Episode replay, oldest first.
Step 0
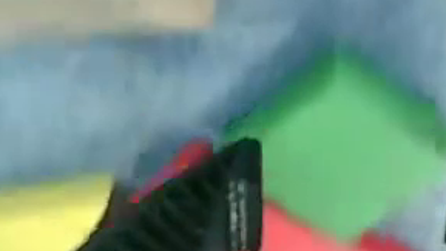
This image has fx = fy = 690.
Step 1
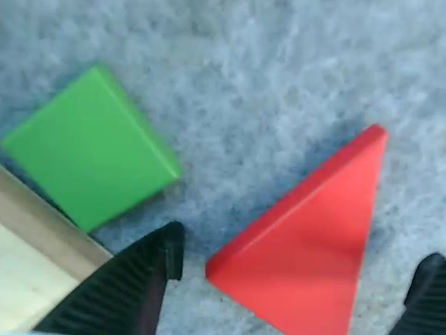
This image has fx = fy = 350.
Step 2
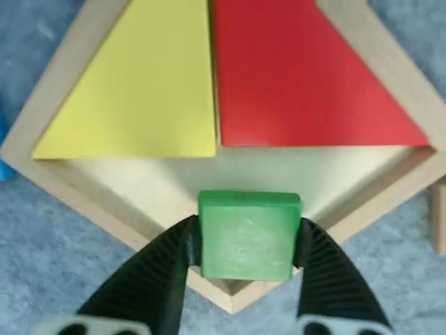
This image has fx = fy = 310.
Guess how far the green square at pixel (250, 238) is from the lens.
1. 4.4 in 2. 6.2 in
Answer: 1
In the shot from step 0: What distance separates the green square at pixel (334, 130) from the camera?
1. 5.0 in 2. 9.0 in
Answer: 1
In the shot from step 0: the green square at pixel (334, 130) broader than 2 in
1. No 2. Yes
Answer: 1
